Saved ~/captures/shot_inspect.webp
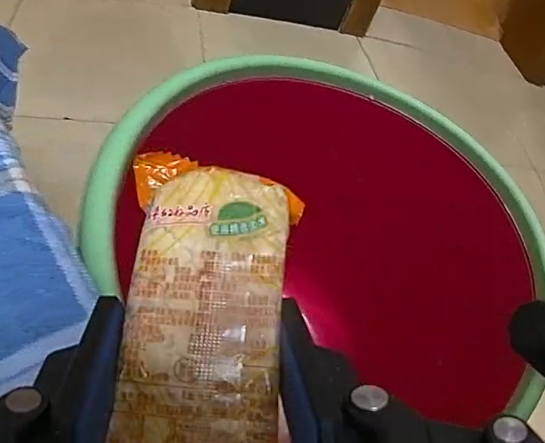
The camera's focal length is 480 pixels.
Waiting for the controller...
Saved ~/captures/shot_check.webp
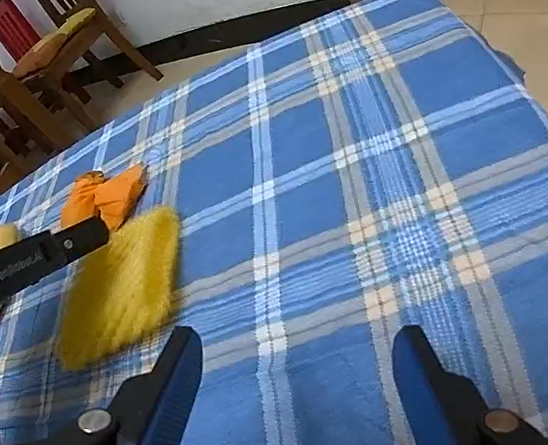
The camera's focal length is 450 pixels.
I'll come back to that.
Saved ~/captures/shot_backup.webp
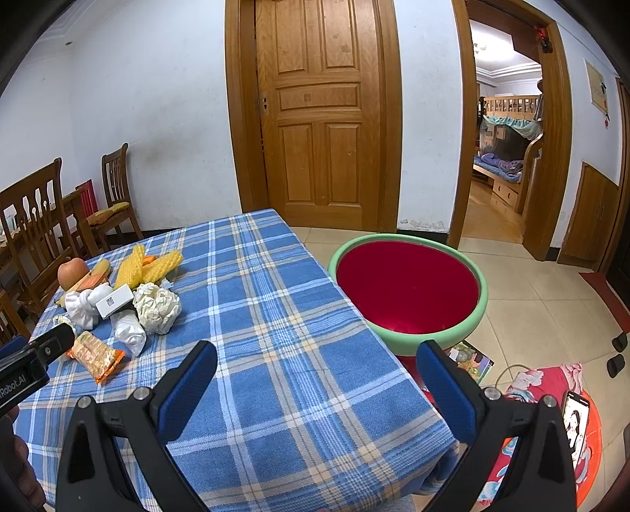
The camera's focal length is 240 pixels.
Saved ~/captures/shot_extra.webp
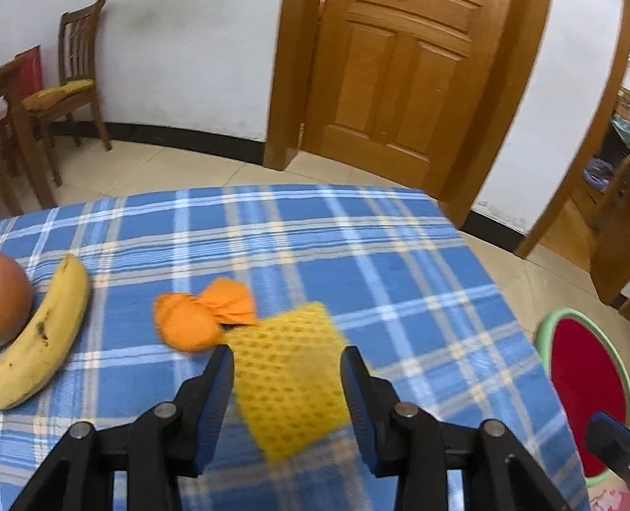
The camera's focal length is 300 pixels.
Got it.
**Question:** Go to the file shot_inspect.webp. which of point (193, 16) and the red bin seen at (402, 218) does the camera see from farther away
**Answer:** point (193, 16)

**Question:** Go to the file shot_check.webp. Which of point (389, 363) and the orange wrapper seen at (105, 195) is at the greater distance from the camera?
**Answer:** the orange wrapper seen at (105, 195)

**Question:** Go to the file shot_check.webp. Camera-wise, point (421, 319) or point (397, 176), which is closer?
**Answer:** point (421, 319)

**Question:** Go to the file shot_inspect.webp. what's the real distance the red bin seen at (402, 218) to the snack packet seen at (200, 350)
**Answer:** about 25.5 cm

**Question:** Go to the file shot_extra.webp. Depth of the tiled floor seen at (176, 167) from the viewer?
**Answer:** about 130.3 cm

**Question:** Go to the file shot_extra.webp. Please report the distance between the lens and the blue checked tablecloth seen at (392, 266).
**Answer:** about 26.2 cm

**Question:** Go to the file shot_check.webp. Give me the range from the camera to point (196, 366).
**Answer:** about 11.5 cm

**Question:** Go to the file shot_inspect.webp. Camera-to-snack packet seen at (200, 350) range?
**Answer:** about 10.3 cm

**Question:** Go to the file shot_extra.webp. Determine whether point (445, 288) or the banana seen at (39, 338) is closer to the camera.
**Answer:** the banana seen at (39, 338)

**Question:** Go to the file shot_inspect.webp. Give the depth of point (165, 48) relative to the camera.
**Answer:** about 107.9 cm

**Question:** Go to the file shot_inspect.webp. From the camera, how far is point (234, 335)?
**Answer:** about 10.5 cm

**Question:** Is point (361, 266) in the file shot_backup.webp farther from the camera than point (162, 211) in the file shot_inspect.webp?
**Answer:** yes

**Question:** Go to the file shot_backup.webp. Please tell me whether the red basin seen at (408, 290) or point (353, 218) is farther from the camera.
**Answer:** point (353, 218)

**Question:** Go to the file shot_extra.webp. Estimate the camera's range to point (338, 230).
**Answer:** about 28.1 cm

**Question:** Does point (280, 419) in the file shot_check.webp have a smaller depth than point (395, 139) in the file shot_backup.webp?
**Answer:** yes

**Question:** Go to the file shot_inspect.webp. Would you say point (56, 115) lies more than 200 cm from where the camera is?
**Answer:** no

